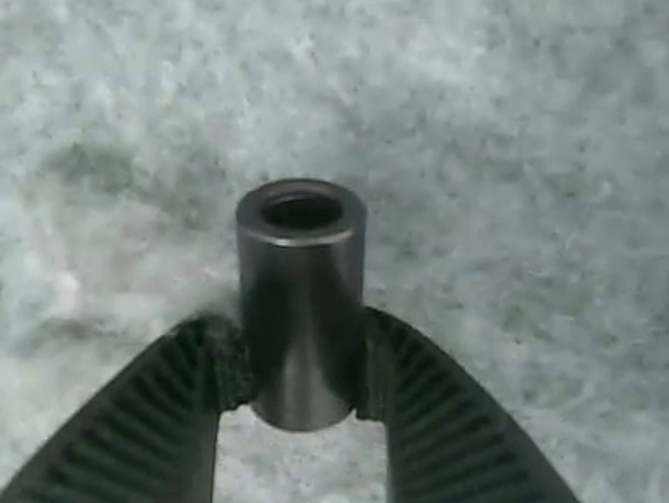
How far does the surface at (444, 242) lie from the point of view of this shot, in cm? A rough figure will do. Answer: 13 cm
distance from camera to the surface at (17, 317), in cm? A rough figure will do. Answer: 14 cm
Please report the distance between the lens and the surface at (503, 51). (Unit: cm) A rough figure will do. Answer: 12 cm
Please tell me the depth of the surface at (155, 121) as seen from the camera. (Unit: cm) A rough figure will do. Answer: 13 cm
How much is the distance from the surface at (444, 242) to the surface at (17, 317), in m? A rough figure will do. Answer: 0.08 m
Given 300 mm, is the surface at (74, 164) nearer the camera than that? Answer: yep
